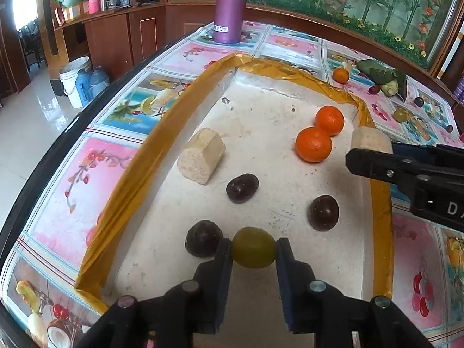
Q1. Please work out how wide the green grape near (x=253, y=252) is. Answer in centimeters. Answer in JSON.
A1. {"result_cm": 2.4}

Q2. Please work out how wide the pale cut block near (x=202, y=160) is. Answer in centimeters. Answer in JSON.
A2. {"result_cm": 3.0}

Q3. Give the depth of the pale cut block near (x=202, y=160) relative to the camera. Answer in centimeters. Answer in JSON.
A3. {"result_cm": 15.7}

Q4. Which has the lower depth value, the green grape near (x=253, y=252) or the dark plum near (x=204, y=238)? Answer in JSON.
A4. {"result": "green grape"}

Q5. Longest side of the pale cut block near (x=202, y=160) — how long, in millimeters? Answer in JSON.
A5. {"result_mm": 45}

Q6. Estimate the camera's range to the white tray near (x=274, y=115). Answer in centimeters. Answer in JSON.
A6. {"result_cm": 24.1}

